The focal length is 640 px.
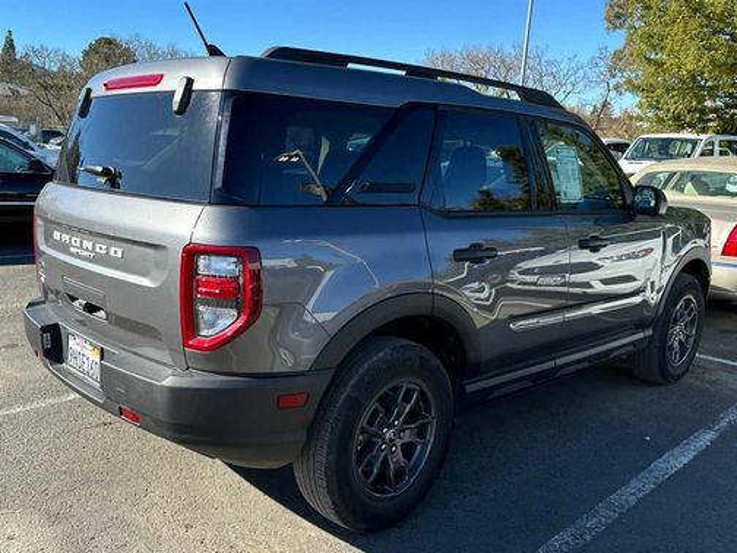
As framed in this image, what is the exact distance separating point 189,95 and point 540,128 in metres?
2.05

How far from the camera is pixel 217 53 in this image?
2652 millimetres

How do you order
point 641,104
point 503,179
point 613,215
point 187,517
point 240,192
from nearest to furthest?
point 240,192
point 187,517
point 503,179
point 613,215
point 641,104

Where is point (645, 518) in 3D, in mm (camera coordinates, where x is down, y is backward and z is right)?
(1130, -3029, 1291)

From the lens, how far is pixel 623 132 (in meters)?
37.7

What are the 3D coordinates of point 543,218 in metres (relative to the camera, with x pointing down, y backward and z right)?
(-0.31, -3.49, 0.94)

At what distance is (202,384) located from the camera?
2.28m

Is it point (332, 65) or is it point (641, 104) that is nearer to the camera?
point (332, 65)

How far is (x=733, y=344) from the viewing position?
6038 mm

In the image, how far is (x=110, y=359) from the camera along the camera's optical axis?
8.44 feet

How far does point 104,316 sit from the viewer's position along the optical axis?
8.78ft

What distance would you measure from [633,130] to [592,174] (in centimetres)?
3041

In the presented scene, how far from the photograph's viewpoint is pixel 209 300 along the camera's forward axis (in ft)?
7.40

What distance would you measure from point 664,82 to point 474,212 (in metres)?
21.4

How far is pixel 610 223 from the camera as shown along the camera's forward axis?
13.1ft

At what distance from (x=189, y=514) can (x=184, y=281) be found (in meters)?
1.21

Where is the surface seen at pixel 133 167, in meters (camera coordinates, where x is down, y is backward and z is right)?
(-0.47, -2.69, -1.01)

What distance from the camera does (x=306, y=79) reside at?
254cm

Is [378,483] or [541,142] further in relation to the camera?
[541,142]

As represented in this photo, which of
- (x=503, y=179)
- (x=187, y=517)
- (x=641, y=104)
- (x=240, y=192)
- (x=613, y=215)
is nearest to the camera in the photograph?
(x=240, y=192)

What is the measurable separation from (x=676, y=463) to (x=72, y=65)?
4328 centimetres

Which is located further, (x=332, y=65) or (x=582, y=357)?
(x=582, y=357)

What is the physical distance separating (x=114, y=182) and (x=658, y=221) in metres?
3.54
